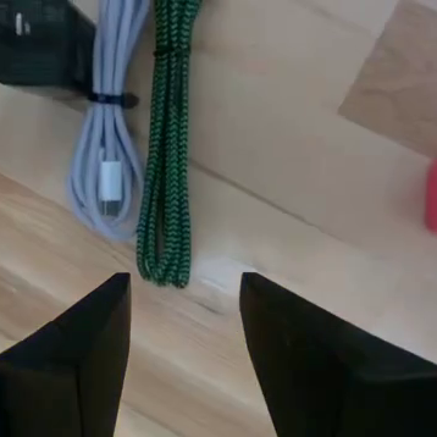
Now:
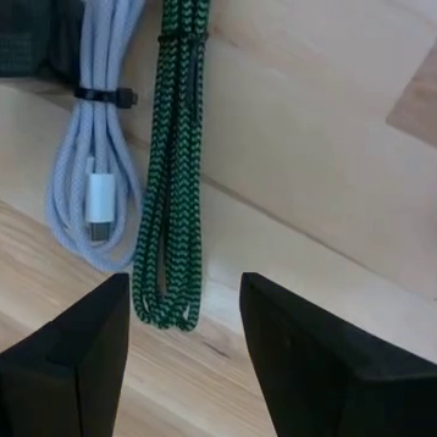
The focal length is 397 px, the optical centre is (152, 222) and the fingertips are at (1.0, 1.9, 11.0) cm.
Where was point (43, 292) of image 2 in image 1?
[63, 264]
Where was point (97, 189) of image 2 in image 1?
[107, 174]
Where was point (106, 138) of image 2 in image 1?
[114, 132]
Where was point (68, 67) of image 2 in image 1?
[84, 77]
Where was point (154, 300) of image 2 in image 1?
[154, 263]
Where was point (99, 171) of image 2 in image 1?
[108, 159]
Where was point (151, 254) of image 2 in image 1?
[151, 225]
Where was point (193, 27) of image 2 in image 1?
[178, 43]
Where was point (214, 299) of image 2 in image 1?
[202, 258]
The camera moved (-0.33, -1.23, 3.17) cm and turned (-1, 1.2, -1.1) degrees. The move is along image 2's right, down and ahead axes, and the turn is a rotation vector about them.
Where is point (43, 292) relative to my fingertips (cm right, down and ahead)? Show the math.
Match in image 1: (63, 264)
Lens distortion: small
Without the rotation = (63, 264) rotated by (1, -1.2, 1.1) degrees = (54, 255)
Disparity in y = 255 - 292 = -37 px
Pixels from centre = 255 - 222 = 33 px
Depth = (focal length × move down - pixels from centre × move ahead) / disparity = (397 × (-1.23) - 33 × 3.17) / (-37) = (-488.31 - 104.61) / (-37) = -592.92 / (-37) = 16.0 cm
Right of the camera = (x - centre x) × depth / focal length = (43 - 152) × 16.0 / 397 = -4.4 cm
Down from the camera = (y - centre y) × depth / focal length = (292 - 222) × 16.0 / 397 = 2.8 cm
Offset = (right, down, depth) - fingertips = (-4.4, 2.8, 16.0) - (1.0, 1.9, 11.0) = (-5.4, 0.9, 5.0) cm
Between the fingers? no
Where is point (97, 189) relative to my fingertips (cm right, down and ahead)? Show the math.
Match in image 1: (107, 174)
Lens distortion: small
Without the rotation = (107, 174) rotated by (1, -1.2, 1.1) degrees = (99, 166)
Disparity in y = 166 - 189 = -23 px
Pixels from centre = 166 - 222 = -56 px
Depth = (focal length × move down - pixels from centre × move ahead) / disparity = (397 × (-1.23) - (-56) × 3.17) / (-23) = (-488.31 - (-177.52)) / (-23) = -310.79 / (-23) = 13.5 cm
Right of the camera = (x - centre x) × depth / focal length = (97 - 152) × 13.5 / 397 = -1.9 cm
Down from the camera = (y - centre y) × depth / focal length = (189 - 222) × 13.5 / 397 = -1.1 cm
Offset = (right, down, depth) - fingertips = (-1.9, -1.1, 13.5) - (1.0, 1.9, 11.0) = (-2.9, -3.0, 2.5) cm
Between the fingers? no
